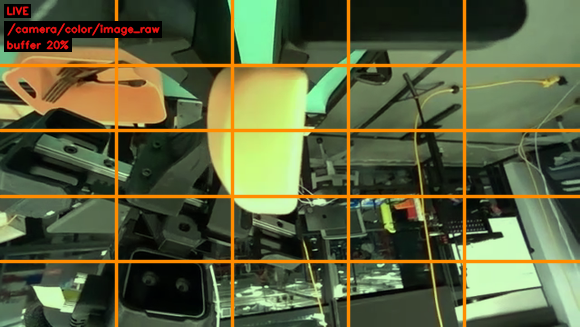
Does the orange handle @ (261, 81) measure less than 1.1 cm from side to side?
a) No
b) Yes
a
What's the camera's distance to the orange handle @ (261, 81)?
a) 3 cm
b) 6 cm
b
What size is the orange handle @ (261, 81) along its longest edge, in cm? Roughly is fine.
3 cm
